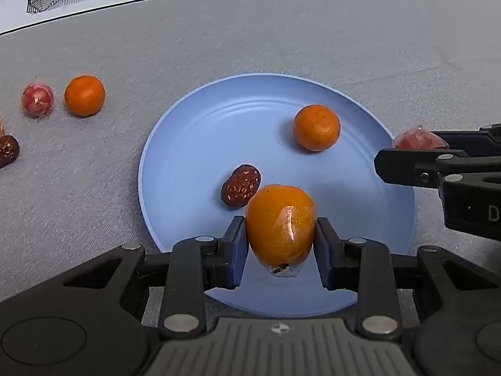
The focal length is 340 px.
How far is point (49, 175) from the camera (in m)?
0.217
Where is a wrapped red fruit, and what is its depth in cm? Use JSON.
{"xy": [418, 141], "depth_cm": 17.5}
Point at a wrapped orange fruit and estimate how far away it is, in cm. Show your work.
Pixel: (280, 226)
Edges: (274, 274), (284, 185)
Apparent size = √((284 − 274)² + (274 − 185)²) = 90 px
Real size ≈ 3.9 cm
Depth = focal length × real size / apparent size = 340 × 3.9 / 90 = 14.7 cm
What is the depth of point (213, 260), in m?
0.102
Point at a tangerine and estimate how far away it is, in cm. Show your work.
Pixel: (316, 127)
Edges: (305, 106), (327, 149)
Apparent size = √((327 − 305)² + (149 − 106)²) = 48 px
Real size ≈ 3.8 cm
Depth = focal length × real size / apparent size = 340 × 3.8 / 48 = 26.9 cm
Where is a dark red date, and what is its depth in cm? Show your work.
Pixel: (241, 185)
Edges: (226, 205), (255, 167)
Apparent size = √((255 − 226)² + (205 − 167)²) = 48 px
Real size ≈ 3.4 cm
Depth = focal length × real size / apparent size = 340 × 3.4 / 48 = 24.1 cm
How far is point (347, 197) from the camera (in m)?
0.254
